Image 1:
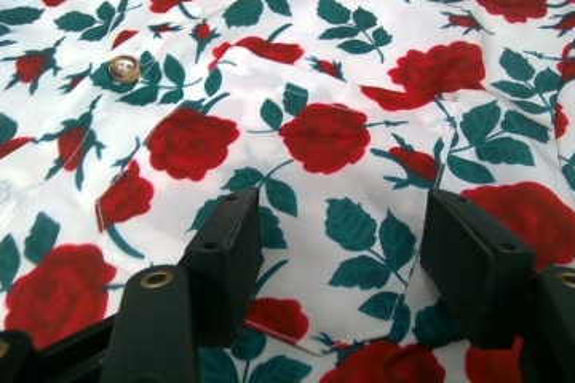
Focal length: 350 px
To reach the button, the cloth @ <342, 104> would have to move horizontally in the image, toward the left.
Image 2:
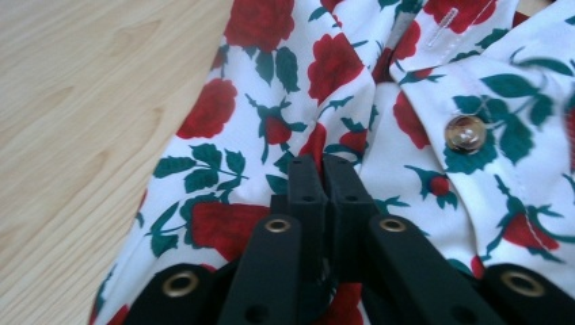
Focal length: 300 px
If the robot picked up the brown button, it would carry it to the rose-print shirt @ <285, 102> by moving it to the left in the frame.
